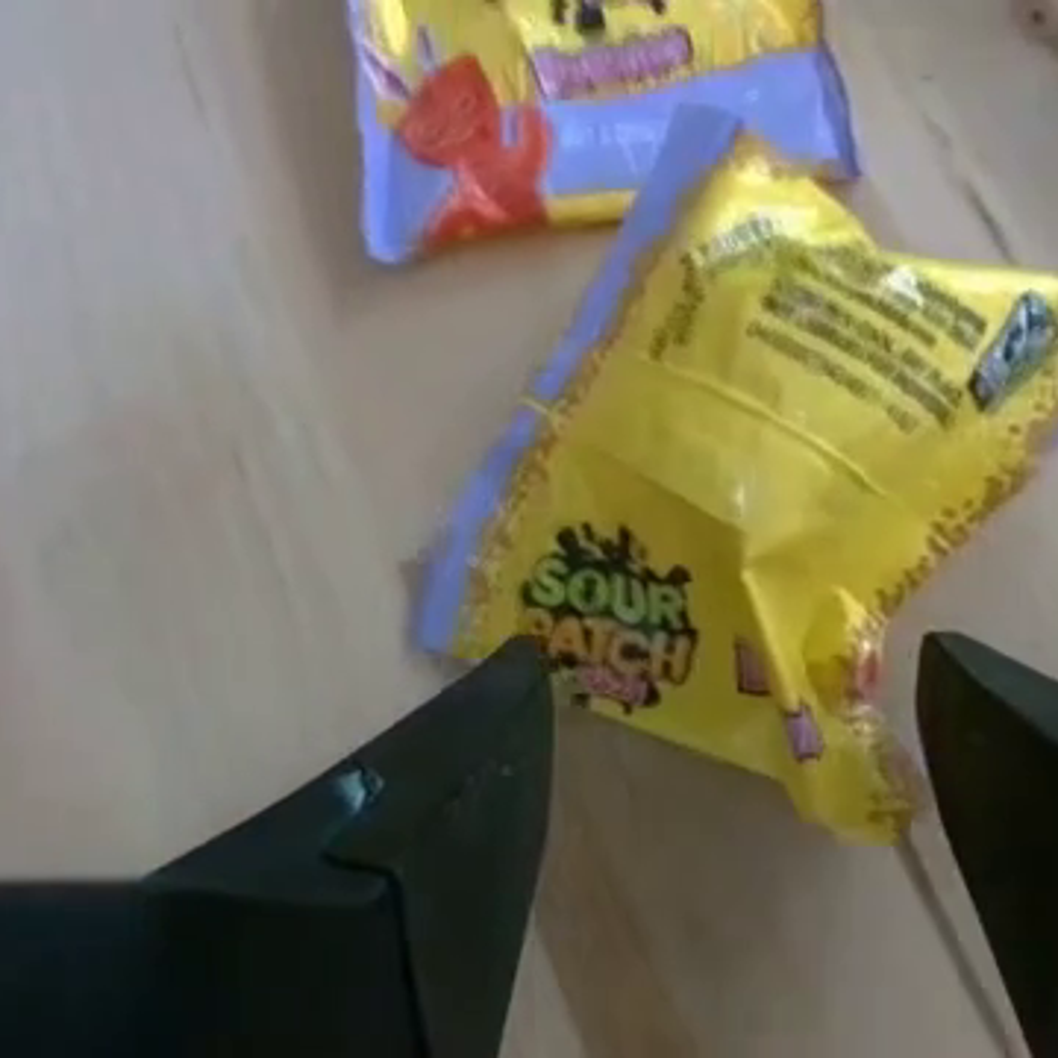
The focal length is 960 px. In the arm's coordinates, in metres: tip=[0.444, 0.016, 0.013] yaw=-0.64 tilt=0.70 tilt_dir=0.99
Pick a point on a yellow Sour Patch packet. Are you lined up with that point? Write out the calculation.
Yellow Sour Patch packet: pixel (765, 474)
Spot straight below the gripper: (762, 686)
Offset right in the image ≈ 0.001 m
Offset up in the image ≈ 0.019 m
Image right, in the arm's axes = (cos(yaw), sin(yaw)) = (cos(-0.64), sin(-0.64)) = (0.802, -0.597)
Image up, in the arm's axes = (-sin(yaw), cos(yaw)) = (0.597, 0.802)
Move = offset right × image right + offset up × image up = 0.001 × (0.802, -0.597) + 0.019 × (0.597, 0.802) = (0.012, 0.015) m
Goal = tip + move = (0.444, 0.016) + (0.012, 0.015) = (0.456, 0.031) m
Distance to move = √(0.012² + 0.015²) = 0.019 m
Lined up (within 0.02 m)? 0.019 < 0.02, so yes
